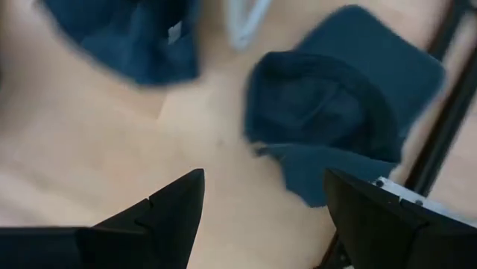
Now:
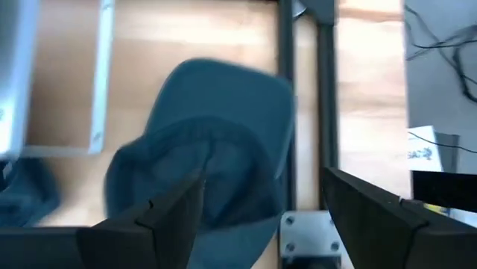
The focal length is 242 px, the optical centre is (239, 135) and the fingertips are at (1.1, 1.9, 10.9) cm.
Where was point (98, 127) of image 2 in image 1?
[247, 31]
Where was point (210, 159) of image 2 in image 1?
[332, 100]
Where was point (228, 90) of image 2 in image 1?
[377, 47]
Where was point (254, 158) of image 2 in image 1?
[371, 116]
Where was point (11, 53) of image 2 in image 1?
out of view
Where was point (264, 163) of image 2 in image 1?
[386, 122]
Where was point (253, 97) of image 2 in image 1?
[398, 63]
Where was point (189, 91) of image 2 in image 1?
[342, 34]
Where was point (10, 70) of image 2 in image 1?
out of view
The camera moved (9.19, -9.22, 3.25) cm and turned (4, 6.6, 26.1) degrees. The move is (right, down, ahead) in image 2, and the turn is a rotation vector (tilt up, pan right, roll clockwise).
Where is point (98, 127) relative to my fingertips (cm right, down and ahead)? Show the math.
Same point in image 1: (247, 31)
Lens distortion: small
Corrected for the turn = (247, 31) rotated by (-4, -6.6, -26.1) degrees = (178, 62)
Shift in x = 178 − 98 = 80 px
Pixels from centre = 178 − 239 = -61 px
Depth = (focal length × move right − pixels from centre × move ahead) ÷ shift = (242 × 9.19 − (-61) × 3.25) ÷ 80 = (2223.98 − (-198.25)) ÷ 80 = 2422.23 ÷ 80 = 30.3 cm
Right of the camera = (x − centre x) × depth ÷ focal length = (98 − 239) × 30.3 ÷ 242 = -17.7 cm
Down from the camera = (y − centre y) × depth ÷ focal length = (127 − 135) × 30.3 ÷ 242 = -1.0 cm
Offset = (right, down, depth) − fingertips = (-17.7, -1.0, 30.3) − (1.1, 1.9, 10.9) = (-18.8, -2.9, 19.4) cm
Between the fingers? no
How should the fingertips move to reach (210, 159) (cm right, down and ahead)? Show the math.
Same point in image 1: (332, 100)
Lens distortion: small
Corrected for the turn = (332, 100) rotated by (-4, -6.6, -26.1) degrees = (281, 88)
Shift in x = 281 − 210 = 71 px
Pixels from centre = 281 − 239 = 42 px
Depth = (focal length × move right − pixels from centre × move ahead) ÷ shift = (242 × 9.19 − 42 × 3.25) ÷ 71 = (2223.98 − 136.5) ÷ 71 = 2087.48 ÷ 71 = 29.4 cm
Right of the camera = (x − centre x) × depth ÷ focal length = (210 − 239) × 29.4 ÷ 242 = -3.5 cm
Down from the camera = (y − centre y) × depth ÷ focal length = (159 − 135) × 29.4 ÷ 242 = 2.9 cm
Offset = (right, down, depth) − fingertips = (-3.5, 2.9, 29.4) − (1.1, 1.9, 10.9) = (-4.6, 1.0, 18.5) cm
Between the fingers? no
